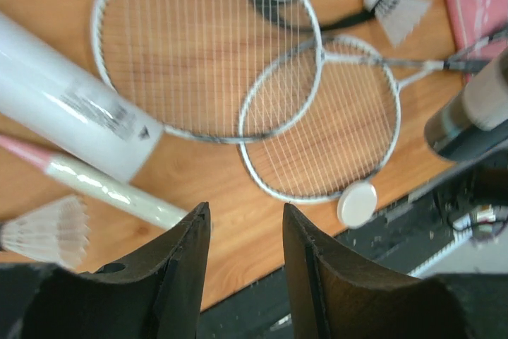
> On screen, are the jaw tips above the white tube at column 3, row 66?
No
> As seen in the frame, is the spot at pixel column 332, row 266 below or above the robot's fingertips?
Below
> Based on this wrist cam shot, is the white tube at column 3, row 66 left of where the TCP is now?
Yes
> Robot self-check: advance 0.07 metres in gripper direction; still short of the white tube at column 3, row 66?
Yes
